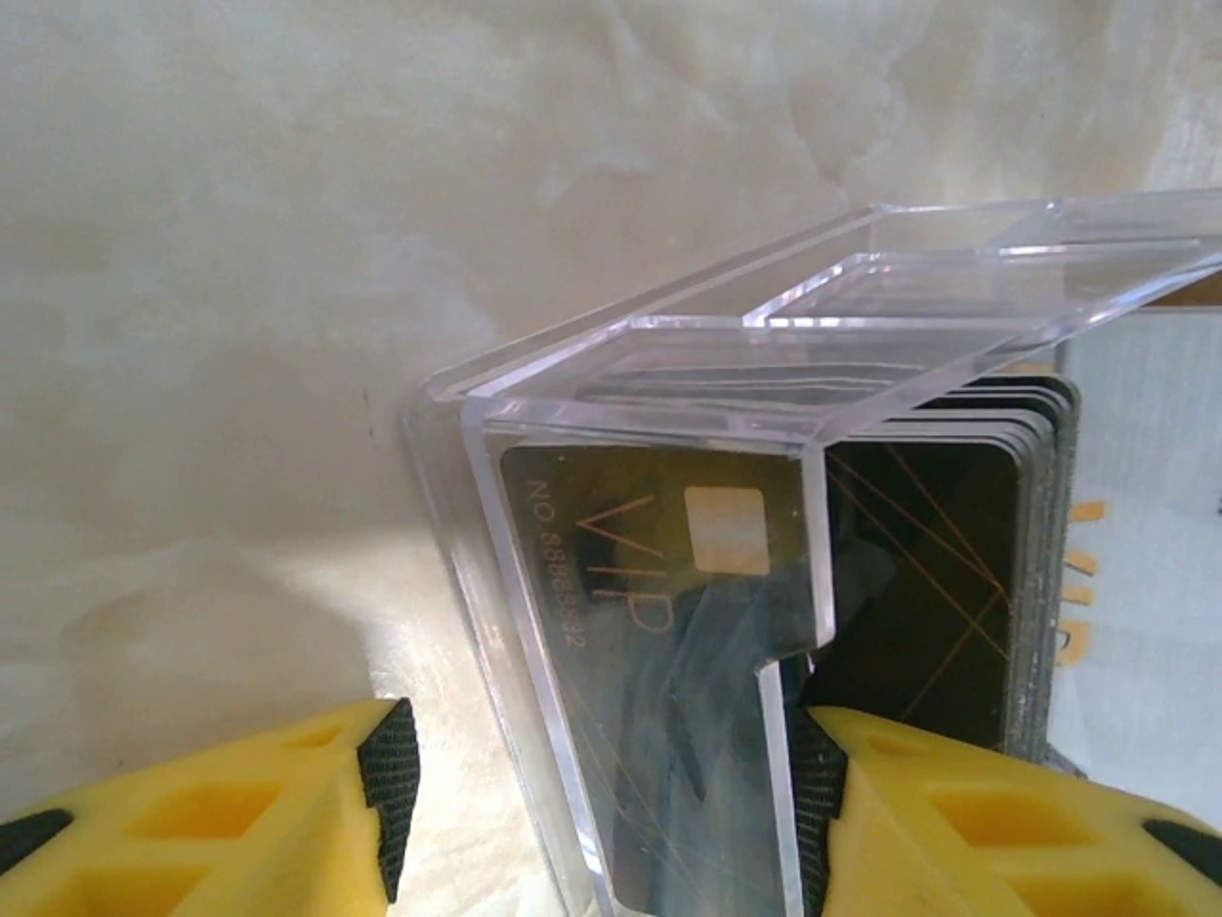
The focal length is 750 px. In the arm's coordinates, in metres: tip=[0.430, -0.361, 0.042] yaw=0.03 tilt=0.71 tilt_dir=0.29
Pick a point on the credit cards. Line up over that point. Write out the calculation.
Credit cards: at (650, 631)
Where the gripper would land: (578, 719)
Offset right in the image ≈ 0.003 m
Offset up in the image ≈ 0.017 m
Image right, in the arm's axes = (cos(yaw), sin(yaw)) = (cos(0.03), sin(0.03)) = (1.000, 0.030)
Image up, in the arm's axes = (-sin(yaw), cos(yaw)) = (-0.030, 1.000)
Move = offset right · image right + offset up · image up = 0.003 · (1.000, 0.030) + 0.017 · (-0.030, 1.000) = (0.002, 0.017) m
Goal = tip + move = (0.430, -0.361) + (0.002, 0.017) = (0.432, -0.344) m
Length of the move = √(0.002² + 0.017²) = 0.017 m
Lined up before moving (within 0.02 m)? 0.017 < 0.02, so yes
